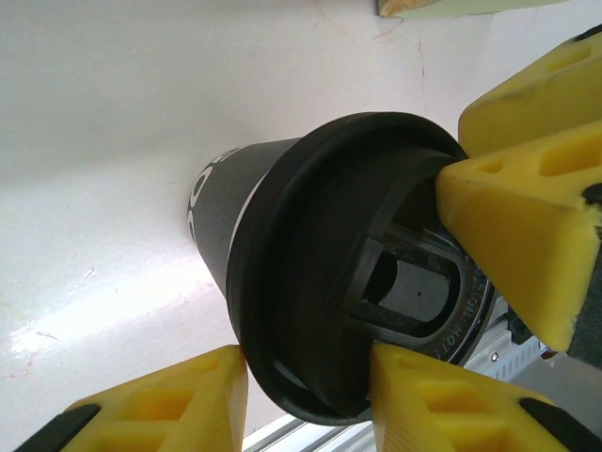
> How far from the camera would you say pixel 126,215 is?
6.6 inches
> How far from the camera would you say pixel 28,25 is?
5.3 inches
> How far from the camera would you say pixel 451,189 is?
3.1 inches
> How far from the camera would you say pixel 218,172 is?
5.8 inches
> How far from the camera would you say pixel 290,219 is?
3.4 inches
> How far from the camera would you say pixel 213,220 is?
4.9 inches
